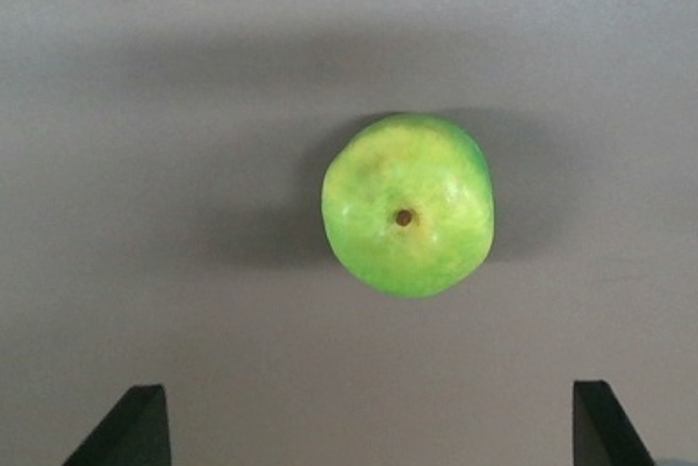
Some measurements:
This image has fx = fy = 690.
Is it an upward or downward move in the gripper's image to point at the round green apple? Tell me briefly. Looks like up.
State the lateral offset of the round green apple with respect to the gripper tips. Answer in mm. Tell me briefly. It comes to 8 mm to the right.
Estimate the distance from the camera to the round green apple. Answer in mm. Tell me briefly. Looks like 287 mm.
